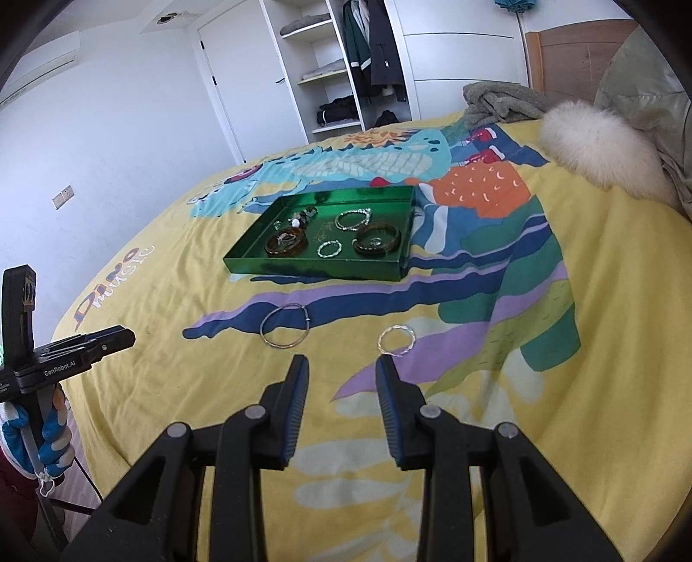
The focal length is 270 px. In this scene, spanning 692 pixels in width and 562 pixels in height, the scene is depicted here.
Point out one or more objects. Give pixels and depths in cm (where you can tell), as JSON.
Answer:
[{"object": "cream fur cushion", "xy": [601, 143]}, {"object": "open white wardrobe", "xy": [337, 65], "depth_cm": 124.2}]

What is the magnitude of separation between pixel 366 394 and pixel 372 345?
0.058m

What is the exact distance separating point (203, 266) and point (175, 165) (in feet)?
6.543

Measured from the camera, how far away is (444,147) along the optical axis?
0.661 meters

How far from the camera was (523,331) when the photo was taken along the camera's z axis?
0.648ft

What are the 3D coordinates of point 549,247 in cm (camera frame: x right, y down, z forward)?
(22.7, -4.8, 22.2)

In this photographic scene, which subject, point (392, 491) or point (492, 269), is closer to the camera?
point (392, 491)

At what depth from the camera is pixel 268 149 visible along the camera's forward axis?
7.409ft

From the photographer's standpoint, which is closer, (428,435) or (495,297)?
(428,435)

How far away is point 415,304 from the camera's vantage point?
294 millimetres

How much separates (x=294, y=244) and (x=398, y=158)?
0.420m

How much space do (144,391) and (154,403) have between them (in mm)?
40

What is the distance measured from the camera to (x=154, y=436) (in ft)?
0.804

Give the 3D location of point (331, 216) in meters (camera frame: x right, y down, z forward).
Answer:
(-0.021, -0.142, 0.496)

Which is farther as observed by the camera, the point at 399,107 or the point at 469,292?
the point at 399,107

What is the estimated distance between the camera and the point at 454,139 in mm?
677

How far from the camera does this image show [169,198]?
5.798 feet

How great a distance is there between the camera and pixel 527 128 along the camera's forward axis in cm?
45.8
